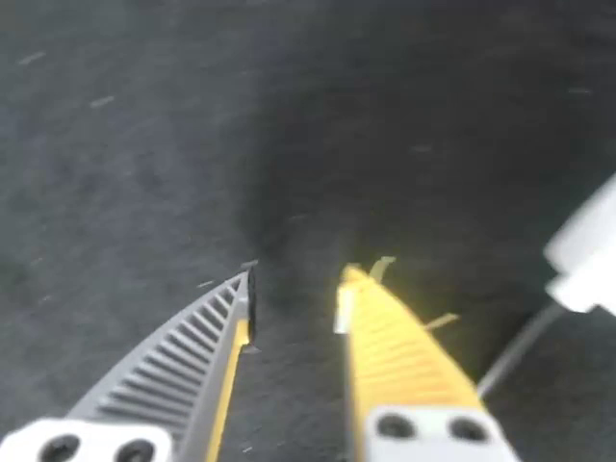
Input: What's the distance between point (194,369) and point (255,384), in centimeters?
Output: Around 6.8 centimetres, point to point.
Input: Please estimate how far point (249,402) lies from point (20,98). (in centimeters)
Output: My estimate is 11.9 centimetres.
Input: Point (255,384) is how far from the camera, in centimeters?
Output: Roughly 15.5 centimetres.
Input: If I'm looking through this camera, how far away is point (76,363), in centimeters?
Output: It's 14.7 centimetres away.
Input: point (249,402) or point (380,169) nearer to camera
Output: Point (380,169), it seems.
